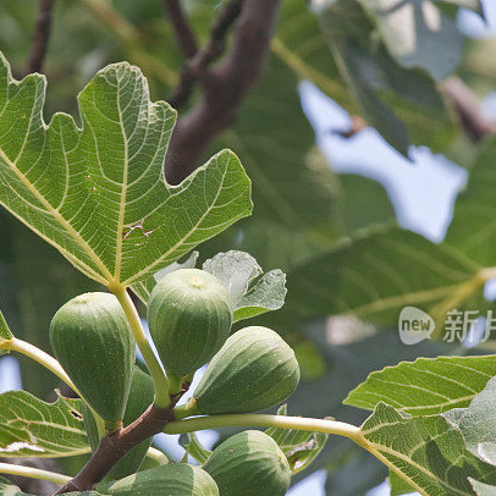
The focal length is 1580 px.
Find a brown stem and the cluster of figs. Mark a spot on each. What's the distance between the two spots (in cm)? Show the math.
Brown stem: pixel (117, 447), depth ≈ 55.4 cm
Cluster of figs: pixel (218, 391), depth ≈ 54.8 cm
Offset across the image ≈ 4.0 cm
Depth offset = 55.4 − 54.8 = 0.6 cm
Total distance = √(offset across the image² + depth offset²) = √(4.0² + 0.6²) = 4.0 cm
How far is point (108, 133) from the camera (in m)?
0.547
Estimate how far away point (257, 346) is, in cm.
55.3
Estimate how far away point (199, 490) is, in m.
0.534
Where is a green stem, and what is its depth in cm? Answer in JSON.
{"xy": [264, 424], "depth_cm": 55.4}
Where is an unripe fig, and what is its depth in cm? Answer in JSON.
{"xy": [95, 351], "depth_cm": 53.6}
